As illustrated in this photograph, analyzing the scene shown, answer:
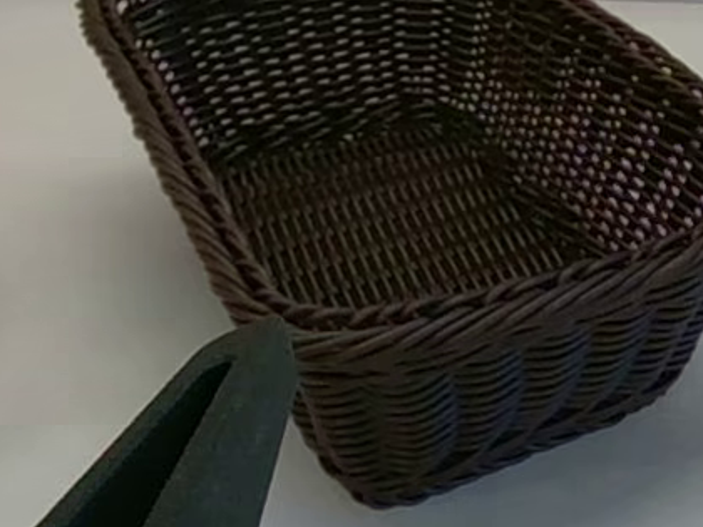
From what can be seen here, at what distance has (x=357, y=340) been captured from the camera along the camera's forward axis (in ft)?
1.035

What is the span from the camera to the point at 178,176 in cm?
39.7

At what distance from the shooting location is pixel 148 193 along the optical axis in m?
0.575

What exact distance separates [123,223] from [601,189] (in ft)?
0.747

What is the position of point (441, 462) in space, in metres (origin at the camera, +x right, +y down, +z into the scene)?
(0.030, 0.067, 0.363)

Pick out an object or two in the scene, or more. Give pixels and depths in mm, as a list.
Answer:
- dark basket (437, 184): 543 mm

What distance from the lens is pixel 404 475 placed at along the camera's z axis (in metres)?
0.363

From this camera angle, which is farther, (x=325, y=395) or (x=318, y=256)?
(x=318, y=256)

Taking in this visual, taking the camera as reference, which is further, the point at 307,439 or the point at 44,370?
the point at 44,370

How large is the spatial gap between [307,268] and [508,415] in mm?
160

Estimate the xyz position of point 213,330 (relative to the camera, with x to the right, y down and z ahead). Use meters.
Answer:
(-0.054, 0.029, 0.468)

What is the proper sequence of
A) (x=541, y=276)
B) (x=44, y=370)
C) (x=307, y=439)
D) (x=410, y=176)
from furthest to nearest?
(x=410, y=176) > (x=44, y=370) > (x=307, y=439) > (x=541, y=276)

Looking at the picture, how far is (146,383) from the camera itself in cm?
44.2

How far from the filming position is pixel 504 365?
1.096ft

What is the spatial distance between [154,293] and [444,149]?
166 mm

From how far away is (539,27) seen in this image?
1.706 ft

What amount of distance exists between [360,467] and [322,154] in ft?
0.827

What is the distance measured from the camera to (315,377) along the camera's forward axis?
326 mm
